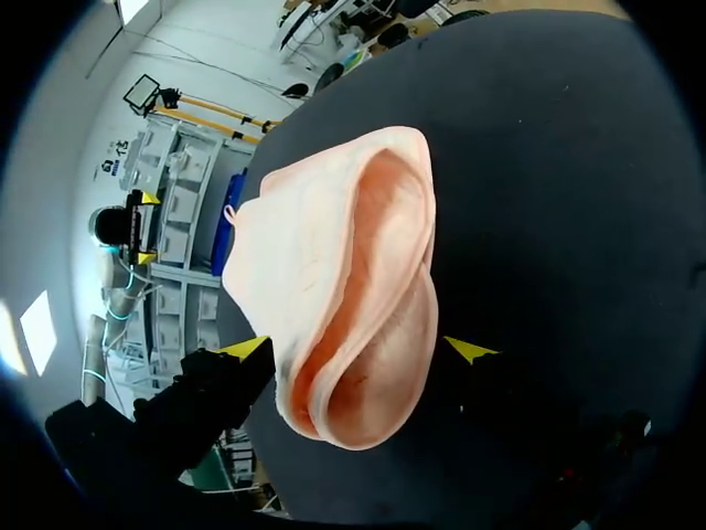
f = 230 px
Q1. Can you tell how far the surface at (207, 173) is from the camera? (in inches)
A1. 59.0 in.

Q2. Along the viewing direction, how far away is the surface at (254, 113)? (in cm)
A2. 174.8 cm.

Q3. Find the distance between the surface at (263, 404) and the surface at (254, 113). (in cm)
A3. 236.9 cm.

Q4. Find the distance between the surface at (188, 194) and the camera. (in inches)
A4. 56.4 in.

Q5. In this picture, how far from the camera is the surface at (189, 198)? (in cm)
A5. 144.7 cm.

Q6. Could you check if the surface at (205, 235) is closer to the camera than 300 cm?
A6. Yes.

